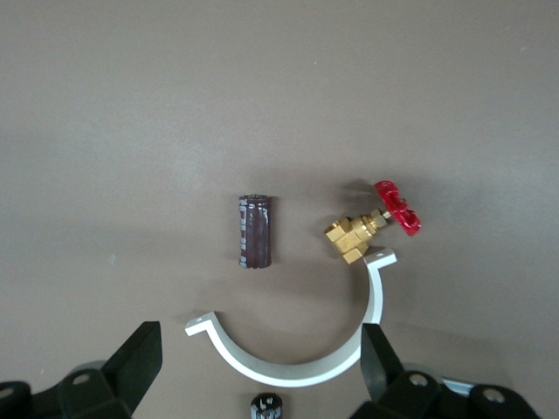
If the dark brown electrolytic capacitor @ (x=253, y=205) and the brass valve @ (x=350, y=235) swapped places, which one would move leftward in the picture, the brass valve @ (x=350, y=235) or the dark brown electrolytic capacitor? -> The brass valve
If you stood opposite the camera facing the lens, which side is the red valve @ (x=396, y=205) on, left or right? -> Left
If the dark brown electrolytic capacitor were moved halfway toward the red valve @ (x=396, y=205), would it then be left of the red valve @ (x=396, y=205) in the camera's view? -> Yes
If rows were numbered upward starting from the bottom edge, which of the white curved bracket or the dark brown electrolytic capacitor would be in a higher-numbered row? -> The dark brown electrolytic capacitor
